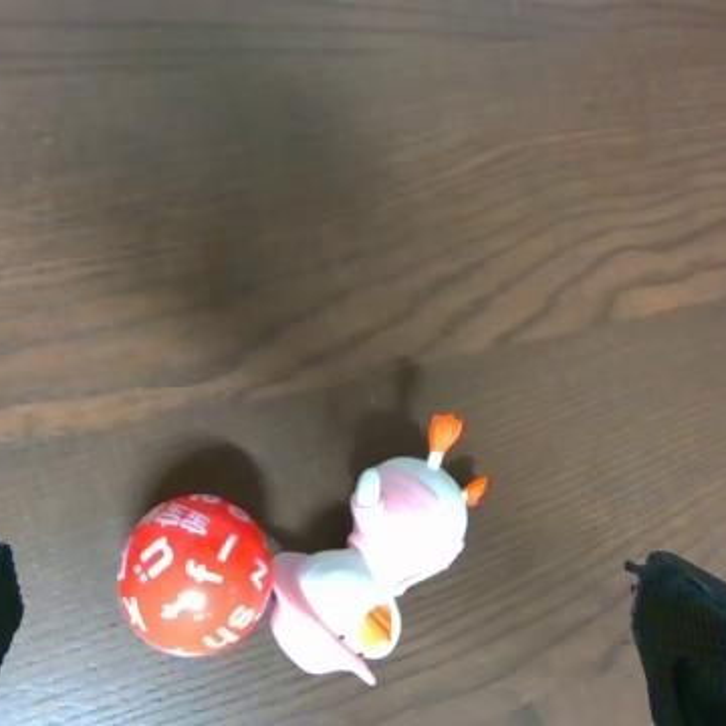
Measure the gap from the fingertips to the pink toy located at (337,585). 19.1 cm
State whether the red ball located at (194,577) appears left or right of the gripper. left
Distance the end effector must still advance to come level with the red ball located at (194,577)? 11.8 cm
